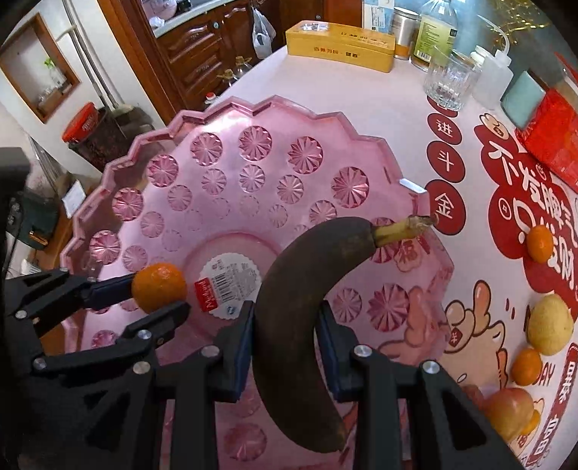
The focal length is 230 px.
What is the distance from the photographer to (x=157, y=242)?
0.179m

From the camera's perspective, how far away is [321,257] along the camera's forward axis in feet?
0.352

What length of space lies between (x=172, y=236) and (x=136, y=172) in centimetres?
6.7

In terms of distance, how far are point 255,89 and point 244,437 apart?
1.214ft

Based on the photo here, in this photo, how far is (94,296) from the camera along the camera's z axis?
104 millimetres

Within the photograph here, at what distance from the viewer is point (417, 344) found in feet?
0.311

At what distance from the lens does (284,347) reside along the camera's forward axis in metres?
0.093

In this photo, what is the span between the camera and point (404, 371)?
6.5 centimetres

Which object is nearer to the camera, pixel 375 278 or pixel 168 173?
pixel 375 278

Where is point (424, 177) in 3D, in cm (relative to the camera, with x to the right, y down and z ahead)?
(14.0, -6.1, 20.6)

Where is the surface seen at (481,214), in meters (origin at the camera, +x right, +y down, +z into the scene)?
(0.209, -0.026, 0.188)

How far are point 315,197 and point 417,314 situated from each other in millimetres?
107

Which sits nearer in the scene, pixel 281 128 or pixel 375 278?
pixel 375 278

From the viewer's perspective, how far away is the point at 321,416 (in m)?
0.084

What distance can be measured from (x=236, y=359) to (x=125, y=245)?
156 mm

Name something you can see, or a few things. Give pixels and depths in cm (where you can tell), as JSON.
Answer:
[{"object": "red carton", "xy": [558, 144]}, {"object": "bottle", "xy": [435, 27]}, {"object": "drinking glass", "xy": [450, 82]}, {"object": "red-printed tablecloth", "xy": [398, 110], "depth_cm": 24.7}, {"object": "blackened banana", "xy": [296, 319], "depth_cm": 9.7}, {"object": "small tangerine", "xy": [540, 242]}]

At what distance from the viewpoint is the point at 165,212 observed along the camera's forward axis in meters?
0.182
